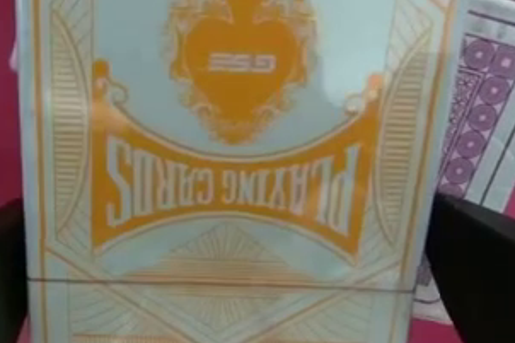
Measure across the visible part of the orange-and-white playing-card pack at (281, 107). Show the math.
Real size: about 6.5 cm
Opposite edges: (21, 107), (447, 107)
Size in pixels = 447 - 21 = 426 px
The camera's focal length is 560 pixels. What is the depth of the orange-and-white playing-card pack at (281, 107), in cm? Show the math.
Distance = focal length * real size / size in pixels = 560 * 6.5 / 426 = 8.5 cm
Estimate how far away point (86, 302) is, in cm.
9.2
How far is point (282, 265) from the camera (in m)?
0.091
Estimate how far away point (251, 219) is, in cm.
8.9
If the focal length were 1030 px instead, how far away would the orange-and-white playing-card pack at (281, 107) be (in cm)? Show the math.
Distance = focal length * real size / size in pixels = 1030 * 6.5 / 426 = 15.7 cm
